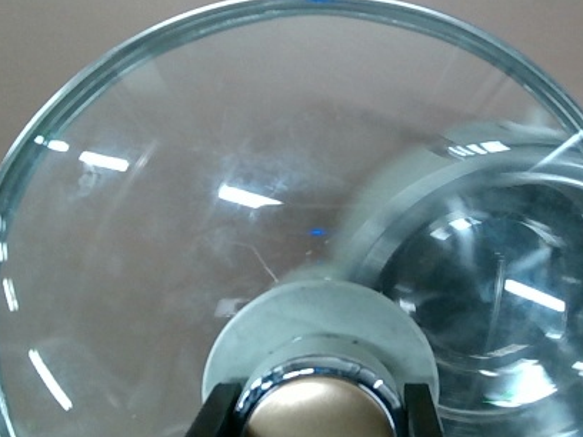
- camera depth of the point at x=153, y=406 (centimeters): 22.3
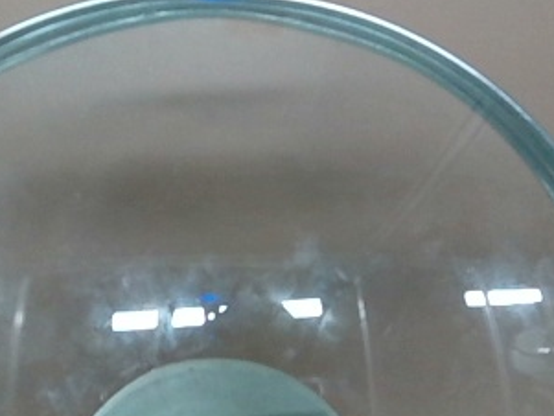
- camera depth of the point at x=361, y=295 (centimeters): 33.9
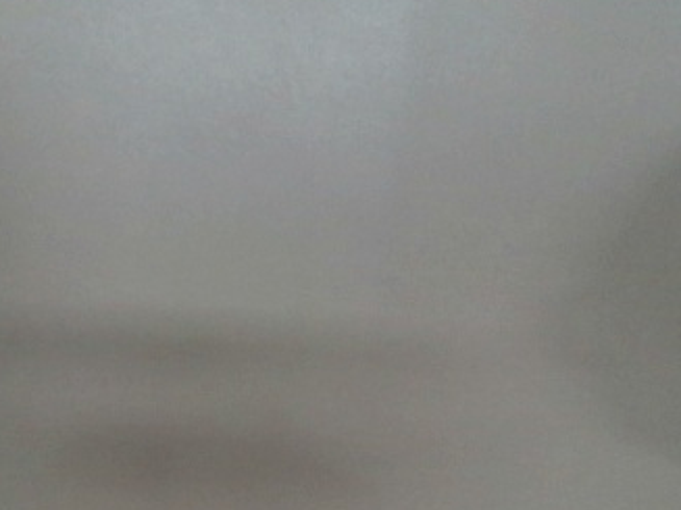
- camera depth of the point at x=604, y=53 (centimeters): 60.1
